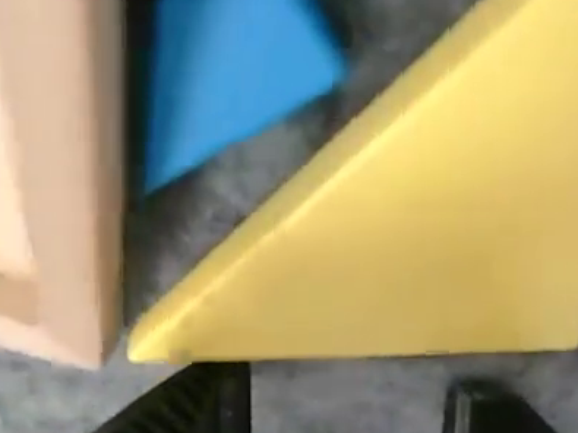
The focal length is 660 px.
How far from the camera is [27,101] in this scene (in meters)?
0.09

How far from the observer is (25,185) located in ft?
0.34

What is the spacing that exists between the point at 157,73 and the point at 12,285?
0.06 metres

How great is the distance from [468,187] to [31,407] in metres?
0.11

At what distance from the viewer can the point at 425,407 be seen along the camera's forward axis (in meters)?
0.13

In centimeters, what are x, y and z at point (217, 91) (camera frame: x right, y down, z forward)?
(-1.0, -1.8, 9.7)

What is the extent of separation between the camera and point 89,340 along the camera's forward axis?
121mm

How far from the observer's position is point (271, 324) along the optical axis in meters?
0.11

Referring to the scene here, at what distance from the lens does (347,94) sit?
102mm

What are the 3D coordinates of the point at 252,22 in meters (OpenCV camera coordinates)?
(-0.005, -0.026, 0.091)

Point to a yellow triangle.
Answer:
[461, 201]

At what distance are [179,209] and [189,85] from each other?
0.03 m

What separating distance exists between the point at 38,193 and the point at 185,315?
0.099 feet

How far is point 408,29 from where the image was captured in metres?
0.09

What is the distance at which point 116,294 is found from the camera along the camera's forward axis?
0.12 metres

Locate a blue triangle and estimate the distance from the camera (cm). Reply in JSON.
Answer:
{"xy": [214, 40], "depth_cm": 9.3}

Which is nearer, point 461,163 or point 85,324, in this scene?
point 461,163

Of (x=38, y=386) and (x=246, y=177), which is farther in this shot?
(x=38, y=386)

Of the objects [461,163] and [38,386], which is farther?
[38,386]
